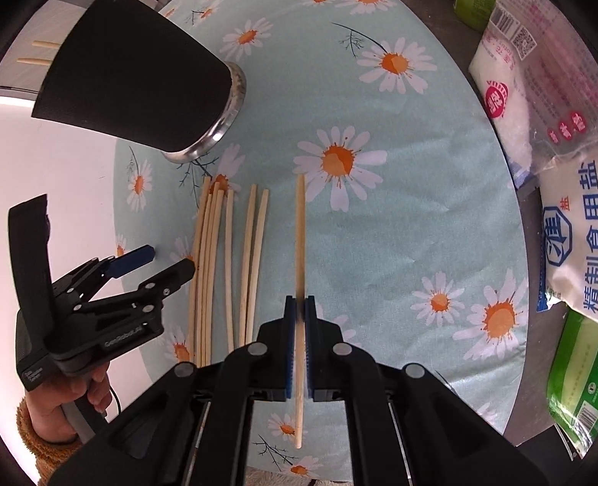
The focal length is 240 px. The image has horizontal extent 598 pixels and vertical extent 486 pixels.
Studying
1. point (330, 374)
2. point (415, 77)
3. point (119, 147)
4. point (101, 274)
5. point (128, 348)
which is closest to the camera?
point (330, 374)

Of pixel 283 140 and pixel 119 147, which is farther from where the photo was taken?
pixel 119 147

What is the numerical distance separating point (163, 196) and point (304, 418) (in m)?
0.253

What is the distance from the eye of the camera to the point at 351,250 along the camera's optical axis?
5.89 inches

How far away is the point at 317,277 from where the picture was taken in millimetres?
158

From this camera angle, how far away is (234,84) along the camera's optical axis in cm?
16.9

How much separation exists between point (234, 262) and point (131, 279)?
172mm

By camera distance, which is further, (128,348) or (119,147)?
(119,147)

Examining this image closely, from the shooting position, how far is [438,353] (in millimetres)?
129

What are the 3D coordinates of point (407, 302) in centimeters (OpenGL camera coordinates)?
(7.0, -3.8, -13.8)

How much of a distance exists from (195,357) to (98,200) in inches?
12.38

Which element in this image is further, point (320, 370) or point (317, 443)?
point (317, 443)

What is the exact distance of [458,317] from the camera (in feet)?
0.409

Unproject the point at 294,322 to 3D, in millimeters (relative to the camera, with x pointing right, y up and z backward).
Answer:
(-2, -34, -96)

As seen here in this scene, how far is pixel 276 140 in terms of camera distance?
16.5 centimetres

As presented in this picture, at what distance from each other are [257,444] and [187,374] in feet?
0.719

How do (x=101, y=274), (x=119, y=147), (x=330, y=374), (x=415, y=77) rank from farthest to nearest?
(x=119, y=147) → (x=101, y=274) → (x=415, y=77) → (x=330, y=374)

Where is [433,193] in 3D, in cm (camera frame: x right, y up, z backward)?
(8.5, 3.2, -12.9)

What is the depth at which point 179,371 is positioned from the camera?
2.42 inches

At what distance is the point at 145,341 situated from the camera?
0.369 feet

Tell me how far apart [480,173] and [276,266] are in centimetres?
15.8

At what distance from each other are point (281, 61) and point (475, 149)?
0.171 metres

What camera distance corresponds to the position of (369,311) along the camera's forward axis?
146 mm
